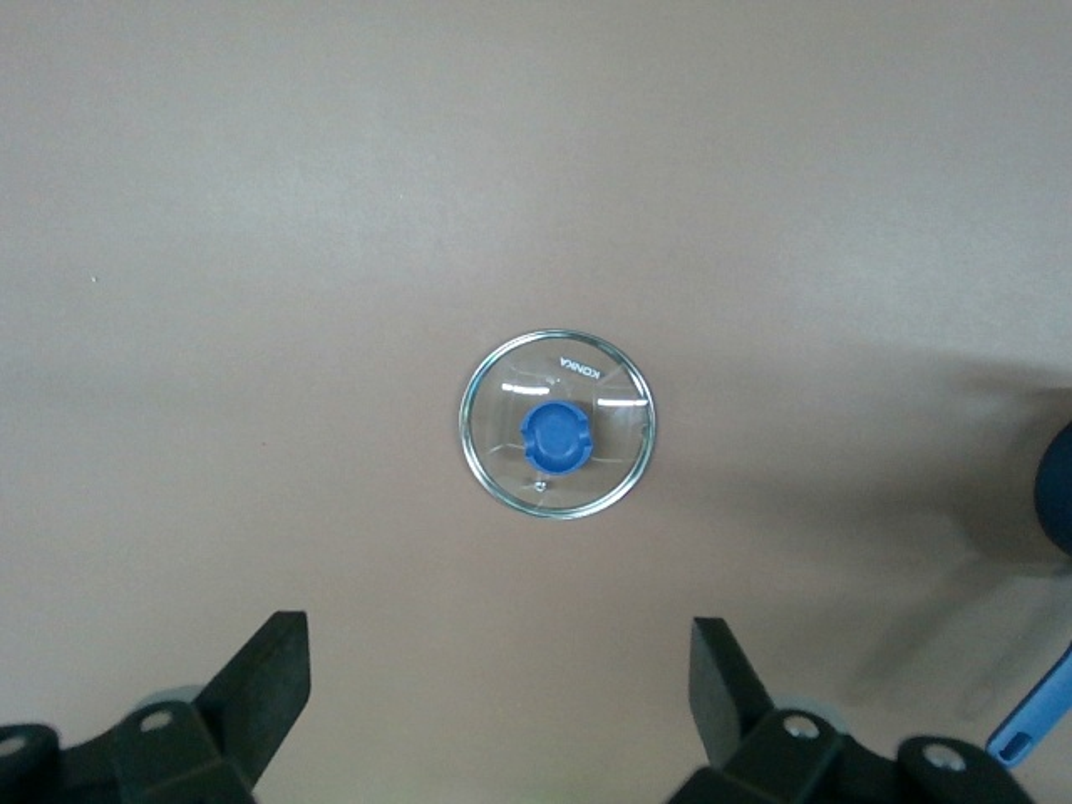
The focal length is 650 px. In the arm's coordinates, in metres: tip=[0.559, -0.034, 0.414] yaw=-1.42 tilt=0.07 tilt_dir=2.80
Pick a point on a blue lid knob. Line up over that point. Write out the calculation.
Blue lid knob: pixel (556, 431)
Going straight down, the gripper lands at: (544, 416)
Offset right in the image ~ 0.010 m
Offset up in the image ~ -0.012 m
Image right, in the arm's axes = (cos(yaw), sin(yaw)) = (cos(-1.42), sin(-1.42)) = (0.150, -0.989)
Image up, in the arm's axes = (-sin(yaw), cos(yaw)) = (0.989, 0.150)
Move = offset right * image right + offset up * image up = 0.010 * (0.150, -0.989) + (-0.012) * (0.989, 0.150) = (-0.010, -0.012) m
New position = tip + move = (0.559, -0.034) + (-0.010, -0.012) = (0.549, -0.046) m
Length of the move = sqrt((-0.010)**2 + (-0.012)**2) = 0.016 m
Lined up before the move (within 0.02 m)? 0.016 < 0.02, so yes
